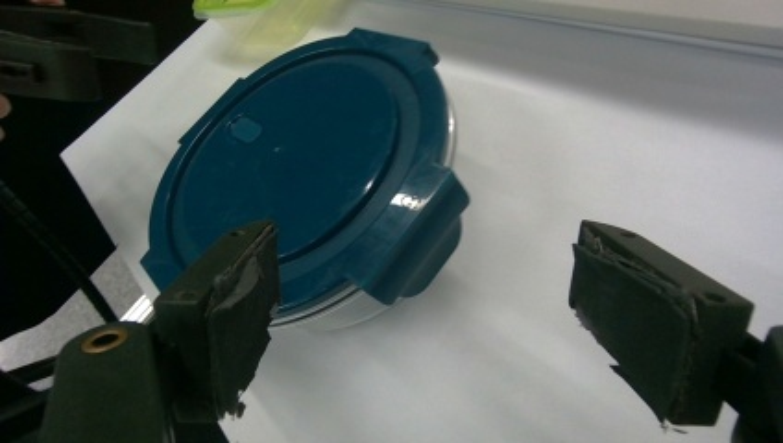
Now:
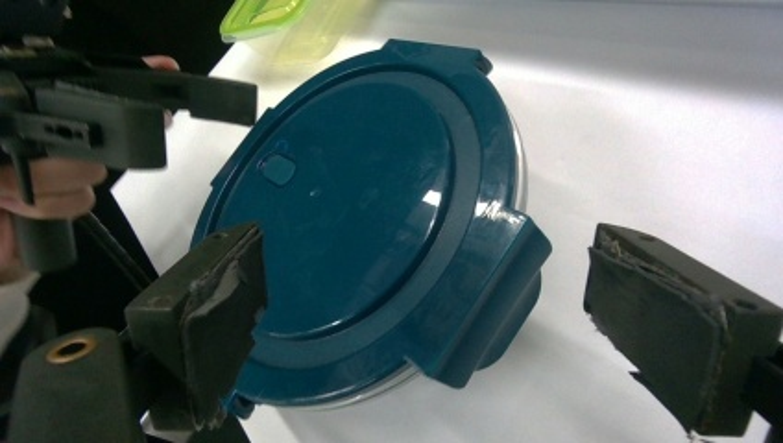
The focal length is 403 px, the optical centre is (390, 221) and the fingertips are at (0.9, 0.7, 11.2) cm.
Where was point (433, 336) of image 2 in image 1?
[370, 258]
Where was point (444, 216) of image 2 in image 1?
[386, 171]
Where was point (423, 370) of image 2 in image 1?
[360, 284]
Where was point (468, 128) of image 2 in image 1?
[413, 105]
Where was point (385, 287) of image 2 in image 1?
[333, 223]
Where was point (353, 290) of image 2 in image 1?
[306, 226]
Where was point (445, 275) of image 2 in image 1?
[383, 214]
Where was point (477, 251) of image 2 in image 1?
[410, 196]
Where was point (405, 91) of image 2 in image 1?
[363, 71]
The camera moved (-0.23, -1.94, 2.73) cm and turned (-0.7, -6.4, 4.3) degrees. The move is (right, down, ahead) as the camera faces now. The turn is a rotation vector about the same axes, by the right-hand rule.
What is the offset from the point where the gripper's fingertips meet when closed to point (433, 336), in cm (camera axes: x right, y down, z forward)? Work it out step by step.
Same point in image 1: (370, 258)
Lens distortion: small
Without the rotation = (370, 258) rotated by (0.7, 6.4, -4.3) degrees = (418, 253)
Parallax in y = 253 - 336 = -83 px
Pixels from centre = 253 - 221 = 32 px
Depth = (focal length * move down - pixels from centre * move ahead) / parallax = (403 * (-1.94) - 32 * 2.73) / (-83) = (-781.82 - 87.36) / (-83) = -869.18 / (-83) = 10.5 cm
Right of the camera = (x - centre x) * depth / focal length = (433 - 390) * 10.5 / 403 = 1.1 cm
Down from the camera = (y - centre y) * depth / focal length = (336 - 221) * 10.5 / 403 = 3.0 cm
Offset = (right, down, depth) - fingertips = (1.1, 3.0, 10.5) - (0.9, 0.7, 11.2) = (0.2, 2.3, -0.7) cm
Between the fingers? no
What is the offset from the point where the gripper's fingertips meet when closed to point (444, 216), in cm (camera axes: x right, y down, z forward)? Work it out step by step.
Same point in image 1: (386, 171)
Lens distortion: small
Without the rotation = (386, 171) rotated by (0.7, 6.4, -4.3) degrees = (427, 164)
Parallax in y = 164 - 216 = -52 px
Pixels from centre = 164 - 221 = -57 px
Depth = (focal length * move down - pixels from centre * move ahead) / parallax = (403 * (-1.94) - (-57) * 2.73) / (-52) = (-781.82 - (-155.61)) / (-52) = -626.21 / (-52) = 12.0 cm
Right of the camera = (x - centre x) * depth / focal length = (444 - 390) * 12.0 / 403 = 1.6 cm
Down from the camera = (y - centre y) * depth / focal length = (216 - 221) * 12.0 / 403 = -0.1 cm
Offset = (right, down, depth) - fingertips = (1.6, -0.1, 12.0) - (0.9, 0.7, 11.2) = (0.7, -0.8, 0.8) cm
Between the fingers? maybe
